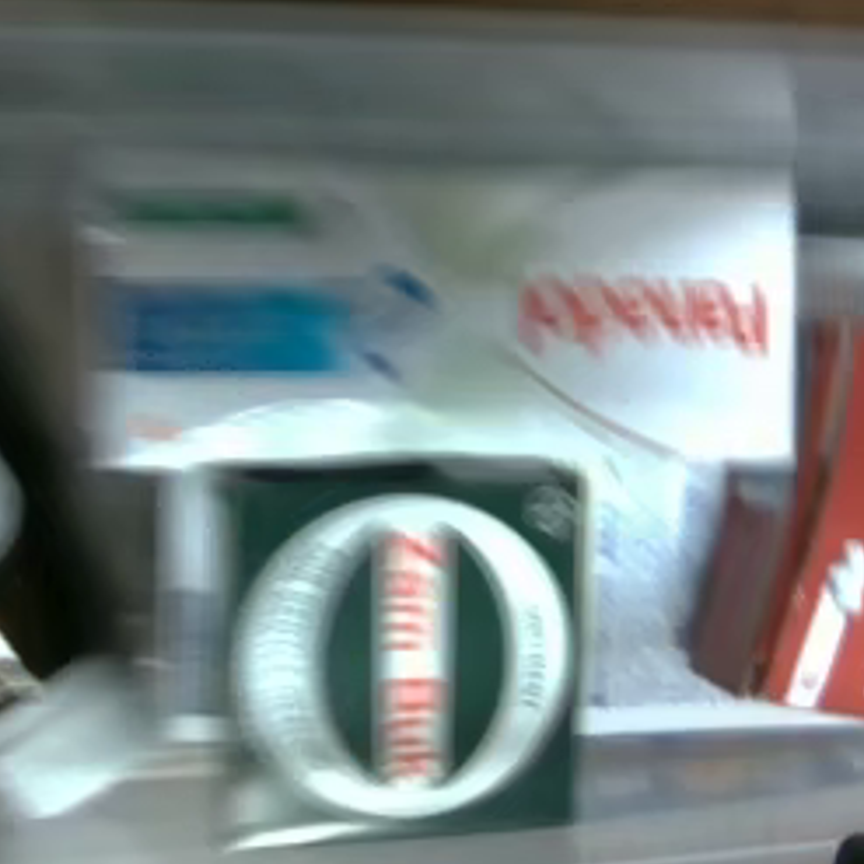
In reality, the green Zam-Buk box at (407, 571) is 0.064 m wide.
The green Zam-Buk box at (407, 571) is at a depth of 0.193 m.
